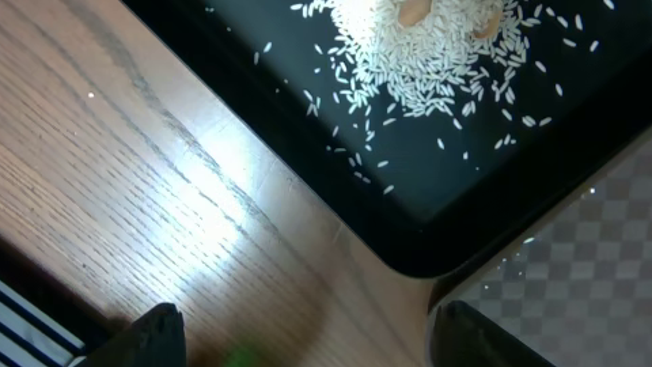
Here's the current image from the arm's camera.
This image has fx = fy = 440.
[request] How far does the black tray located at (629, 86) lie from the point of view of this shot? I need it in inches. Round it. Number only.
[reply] 9
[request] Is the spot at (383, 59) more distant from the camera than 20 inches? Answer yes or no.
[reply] no
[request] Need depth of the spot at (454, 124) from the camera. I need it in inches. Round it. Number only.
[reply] 9
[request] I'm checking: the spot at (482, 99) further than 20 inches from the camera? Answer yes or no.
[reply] no
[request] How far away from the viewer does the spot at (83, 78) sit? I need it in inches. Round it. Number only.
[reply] 9
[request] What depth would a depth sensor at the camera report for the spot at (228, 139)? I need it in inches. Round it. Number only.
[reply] 10
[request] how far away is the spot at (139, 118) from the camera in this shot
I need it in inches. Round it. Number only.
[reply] 9
